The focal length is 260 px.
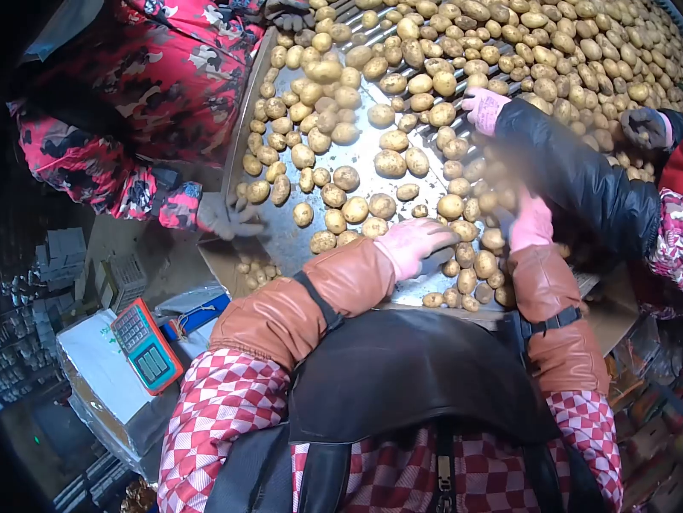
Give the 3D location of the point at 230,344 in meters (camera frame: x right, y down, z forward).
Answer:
(-0.130, 0.100, 0.272)

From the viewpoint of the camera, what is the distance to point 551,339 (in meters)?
0.270

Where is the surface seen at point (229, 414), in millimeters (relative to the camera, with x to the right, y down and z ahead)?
(-91, 121, 165)

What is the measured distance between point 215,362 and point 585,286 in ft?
2.230

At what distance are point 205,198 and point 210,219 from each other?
0.080m

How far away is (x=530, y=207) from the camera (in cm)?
35.0

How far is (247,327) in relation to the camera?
28.0 centimetres

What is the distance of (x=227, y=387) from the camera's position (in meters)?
0.200

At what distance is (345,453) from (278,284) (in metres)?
0.245

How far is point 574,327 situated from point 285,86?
75.6cm

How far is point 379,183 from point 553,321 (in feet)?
1.378

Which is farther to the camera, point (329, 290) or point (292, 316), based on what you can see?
point (329, 290)

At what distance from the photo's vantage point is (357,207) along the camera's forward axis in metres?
0.516

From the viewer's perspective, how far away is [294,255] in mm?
613

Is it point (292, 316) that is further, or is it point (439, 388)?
point (292, 316)

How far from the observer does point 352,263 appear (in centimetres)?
36.6

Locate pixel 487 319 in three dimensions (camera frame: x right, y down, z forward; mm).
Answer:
(297, 131, 468)

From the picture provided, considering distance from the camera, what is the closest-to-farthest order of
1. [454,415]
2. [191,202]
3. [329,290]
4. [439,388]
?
[454,415] → [439,388] → [329,290] → [191,202]

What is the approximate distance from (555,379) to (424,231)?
30.1cm

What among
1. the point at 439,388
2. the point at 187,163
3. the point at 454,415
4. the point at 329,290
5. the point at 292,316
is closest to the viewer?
the point at 454,415

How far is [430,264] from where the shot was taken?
401 millimetres

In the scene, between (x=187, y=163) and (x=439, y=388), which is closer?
(x=439, y=388)

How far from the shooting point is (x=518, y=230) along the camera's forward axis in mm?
354
